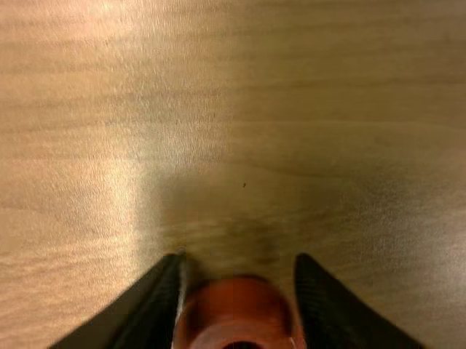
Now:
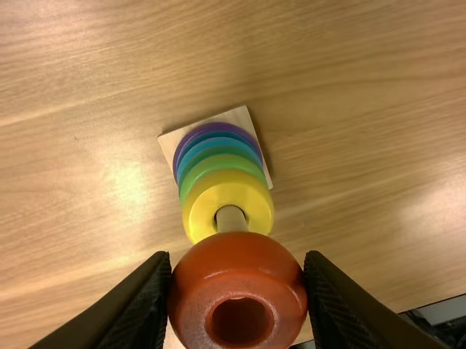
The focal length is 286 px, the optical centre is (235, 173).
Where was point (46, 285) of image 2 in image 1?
out of view
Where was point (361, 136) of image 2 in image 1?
out of view
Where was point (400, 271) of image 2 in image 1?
out of view
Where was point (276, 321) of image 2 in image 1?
moved
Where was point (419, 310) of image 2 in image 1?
out of view
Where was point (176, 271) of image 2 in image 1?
on the gripper
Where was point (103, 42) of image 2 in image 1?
out of view
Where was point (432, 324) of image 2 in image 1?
out of view
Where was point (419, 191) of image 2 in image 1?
out of view
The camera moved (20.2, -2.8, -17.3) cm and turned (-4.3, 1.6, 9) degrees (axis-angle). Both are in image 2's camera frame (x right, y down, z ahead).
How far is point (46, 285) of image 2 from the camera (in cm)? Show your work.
In image 1: out of view, so can't triangulate
Depth ≈ 29.6 cm
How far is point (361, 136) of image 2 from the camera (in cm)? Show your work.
In image 1: out of view, so can't triangulate
Depth ≈ 29.1 cm
